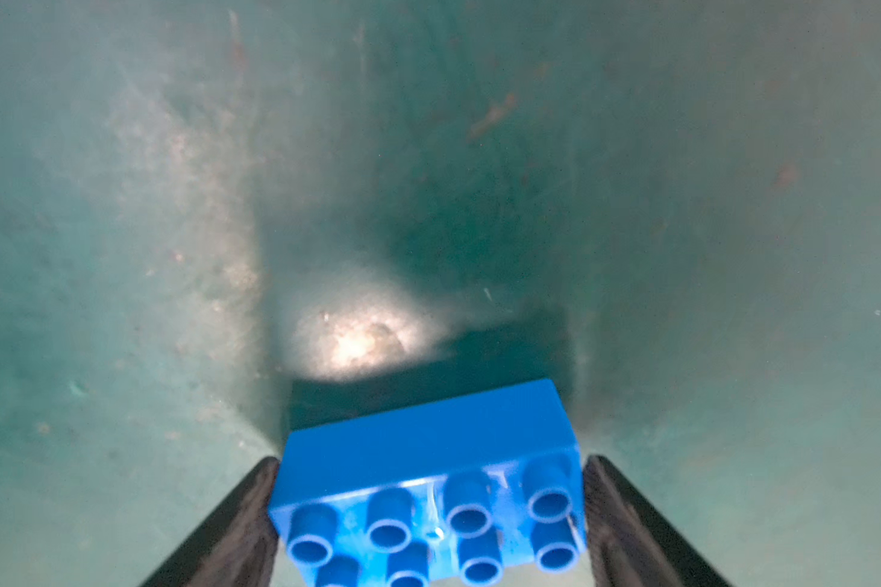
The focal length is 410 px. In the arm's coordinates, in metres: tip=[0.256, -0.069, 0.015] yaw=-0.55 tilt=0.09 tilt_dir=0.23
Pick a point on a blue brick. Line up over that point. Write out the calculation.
Blue brick: pixel (424, 495)
Spot straight below the gripper: (433, 489)
Error right in the image ≈ -0.003 m
Error up in the image ≈ 0.016 m
Image right, in the arm's axes = (cos(yaw), sin(yaw)) = (cos(-0.55), sin(-0.55)) = (0.853, -0.523)
Image up, in the arm's axes = (-sin(yaw), cos(yaw)) = (0.523, 0.853)
Move = error right · image right + error up · image up = -0.003 · (0.853, -0.523) + 0.016 · (0.523, 0.853) = (0.006, 0.015) m
Target = tip + move = (0.256, -0.069) + (0.006, 0.015) = (0.262, -0.054) m
Distance to move = √(0.006² + 0.015²) = 0.016 m
Lined up to begin with (within 0.02 m)? 0.016 < 0.02, so yes
